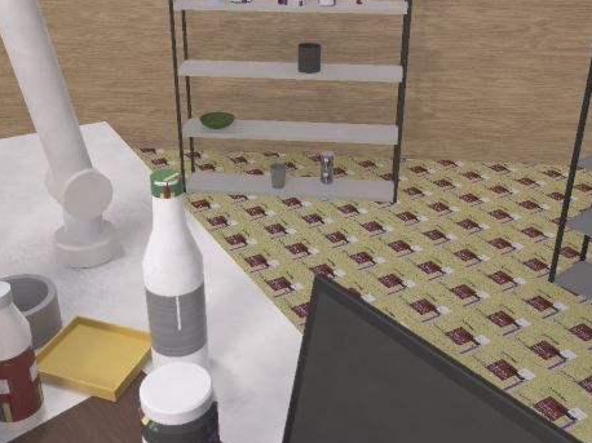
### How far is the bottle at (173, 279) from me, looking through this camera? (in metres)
about 0.648 m

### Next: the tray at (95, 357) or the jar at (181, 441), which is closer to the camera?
the jar

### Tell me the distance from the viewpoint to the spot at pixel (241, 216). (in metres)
about 2.541 m

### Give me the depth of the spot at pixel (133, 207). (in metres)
about 1.070 m

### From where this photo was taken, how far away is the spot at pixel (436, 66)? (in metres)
about 2.825 m

